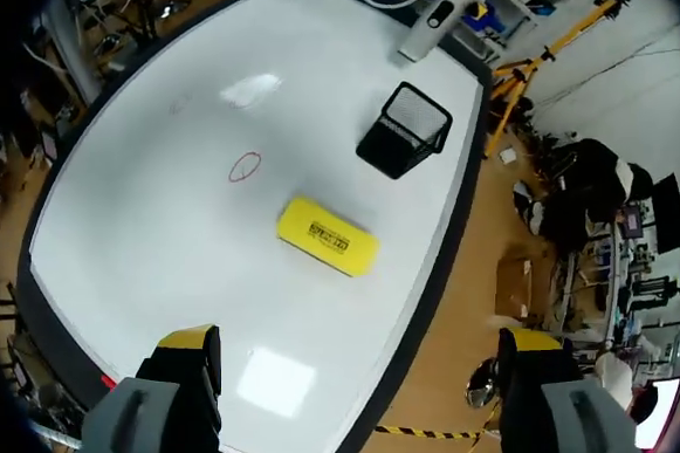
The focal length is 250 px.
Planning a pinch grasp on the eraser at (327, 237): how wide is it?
I'd put it at 5.1 cm.

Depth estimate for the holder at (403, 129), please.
24.0 cm.

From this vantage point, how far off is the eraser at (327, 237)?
That's 26.3 cm.

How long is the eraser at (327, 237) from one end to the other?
11.5 cm end to end.

